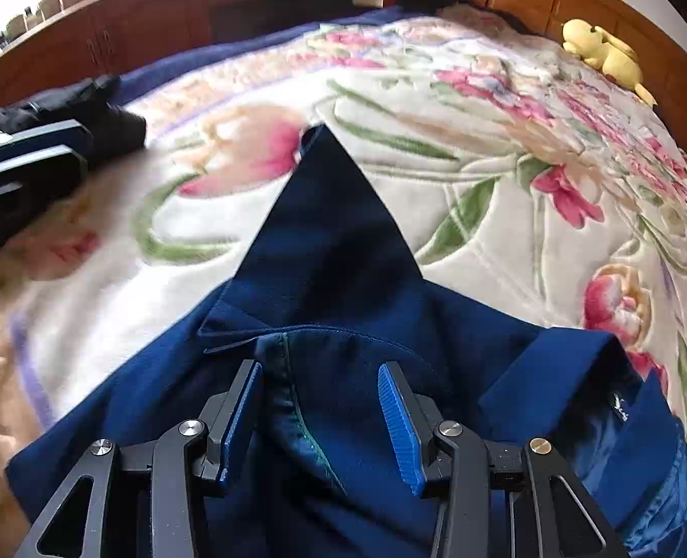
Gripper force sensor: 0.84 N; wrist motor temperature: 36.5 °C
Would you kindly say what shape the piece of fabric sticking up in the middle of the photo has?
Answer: Pointed, like a triangle
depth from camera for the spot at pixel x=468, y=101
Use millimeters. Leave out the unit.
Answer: 360
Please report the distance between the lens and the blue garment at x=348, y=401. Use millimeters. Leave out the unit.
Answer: 128
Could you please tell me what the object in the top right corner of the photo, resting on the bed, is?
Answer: It is a yellow plush toy.
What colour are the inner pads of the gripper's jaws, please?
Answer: Blue
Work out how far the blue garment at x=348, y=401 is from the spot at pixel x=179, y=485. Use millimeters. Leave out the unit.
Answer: 88
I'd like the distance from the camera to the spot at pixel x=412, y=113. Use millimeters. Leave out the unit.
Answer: 319
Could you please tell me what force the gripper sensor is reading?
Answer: The gripper force sensor is reading 0.84 N.
